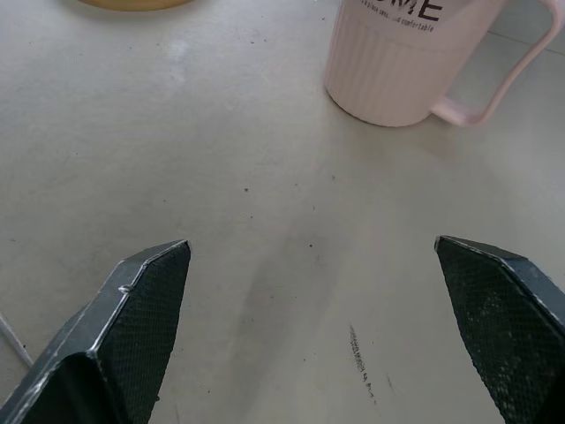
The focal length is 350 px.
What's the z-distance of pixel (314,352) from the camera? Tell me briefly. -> About 130 millimetres.
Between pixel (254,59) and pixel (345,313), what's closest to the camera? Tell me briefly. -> Pixel (345,313), by the look of it.
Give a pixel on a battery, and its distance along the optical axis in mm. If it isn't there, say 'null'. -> null
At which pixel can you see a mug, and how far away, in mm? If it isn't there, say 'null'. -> (401,65), 164 millimetres
